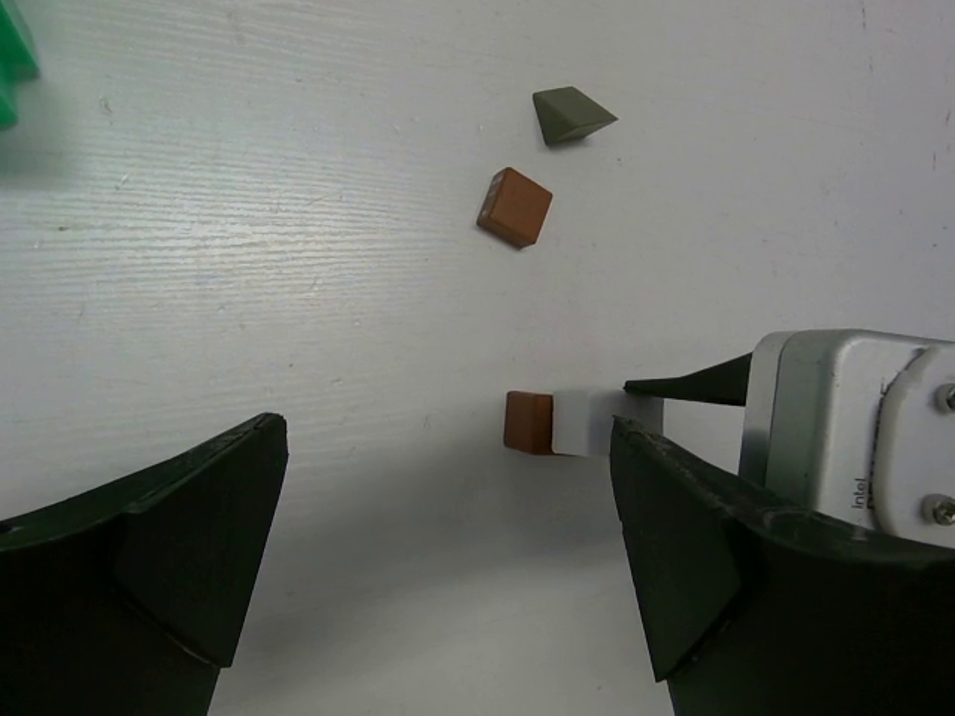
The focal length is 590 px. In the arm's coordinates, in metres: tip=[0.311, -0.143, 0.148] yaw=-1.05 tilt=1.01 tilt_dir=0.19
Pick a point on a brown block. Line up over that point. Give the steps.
Brown block: at (515, 208)
Where the gripper would land: (323, 411)
Error right in the image ≈ 0.090 m
Error up in the image ≈ 0.101 m
Image right, in the arm's axes = (cos(yaw), sin(yaw)) = (cos(-1.05), sin(-1.05)) = (0.498, -0.867)
Image up, in the arm's axes = (-sin(yaw), cos(yaw)) = (0.867, 0.498)
Move = error right · image right + error up · image up = 0.090 · (0.498, -0.867) + 0.101 · (0.867, 0.498) = (0.132, -0.028) m
Goal = tip + move = (0.311, -0.143) + (0.132, -0.028) = (0.443, -0.171) m
Length of the move = √(0.132² + (-0.028)²) = 0.135 m
Lined up before the move (within 0.02 m)? 0.135 ≥ 0.02, so no
